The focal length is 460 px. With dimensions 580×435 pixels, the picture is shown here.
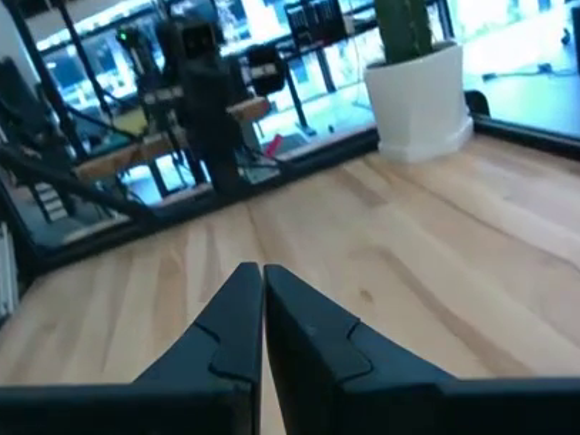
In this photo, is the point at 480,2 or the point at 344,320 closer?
the point at 344,320

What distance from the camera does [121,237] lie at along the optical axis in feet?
2.46

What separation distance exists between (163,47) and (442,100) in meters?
0.38

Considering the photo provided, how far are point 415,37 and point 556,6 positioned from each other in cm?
421.9

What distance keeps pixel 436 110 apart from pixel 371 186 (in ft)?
0.43

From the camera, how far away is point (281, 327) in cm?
8.9

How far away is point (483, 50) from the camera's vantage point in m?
4.22

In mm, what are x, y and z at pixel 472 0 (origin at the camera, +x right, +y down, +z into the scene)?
(1525, -1838, 4097)

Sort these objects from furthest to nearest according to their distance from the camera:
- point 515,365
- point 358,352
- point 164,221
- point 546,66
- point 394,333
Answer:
point 546,66, point 164,221, point 394,333, point 515,365, point 358,352

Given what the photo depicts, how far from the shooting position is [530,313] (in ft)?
1.16

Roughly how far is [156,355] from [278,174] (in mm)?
409

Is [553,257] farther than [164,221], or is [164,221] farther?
[164,221]

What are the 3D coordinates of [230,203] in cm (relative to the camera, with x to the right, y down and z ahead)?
(-10.2, -2.4, 76.6)

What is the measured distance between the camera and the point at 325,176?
759 mm

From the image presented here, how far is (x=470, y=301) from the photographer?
38.2 centimetres

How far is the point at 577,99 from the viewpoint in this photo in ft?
10.80

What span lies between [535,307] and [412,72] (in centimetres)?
36.7

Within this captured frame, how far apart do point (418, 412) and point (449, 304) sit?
1.196ft

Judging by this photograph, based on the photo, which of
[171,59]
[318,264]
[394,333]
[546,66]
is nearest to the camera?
[394,333]

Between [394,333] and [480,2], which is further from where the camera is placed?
[480,2]

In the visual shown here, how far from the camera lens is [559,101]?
3.35m

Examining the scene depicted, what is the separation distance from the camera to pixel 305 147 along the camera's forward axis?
2.869 feet

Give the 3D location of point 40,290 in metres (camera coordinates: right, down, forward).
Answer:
(-0.389, 0.114, 0.680)
